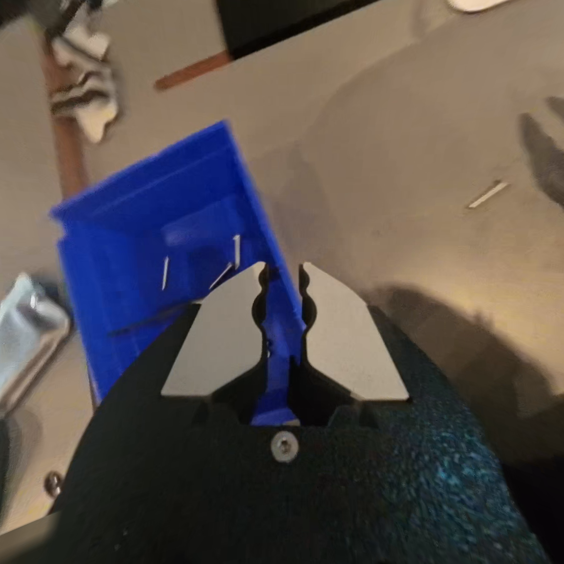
**I'd like to know the distance between the spot at pixel <186, 184> and the spot at pixel <413, 382>. (Unit: cm) Leave out the unit.**
28.9

**I'd like to know the distance between the spot at pixel <140, 270> and the spot at pixel <157, 186>. (Unit: cm) Leave out the unit.**
12.5

**I'd like to know the distance between the spot at pixel <102, 326> and the spot at pixel <6, 431>. (Unit: cm) Leave out the unit.**
26.5

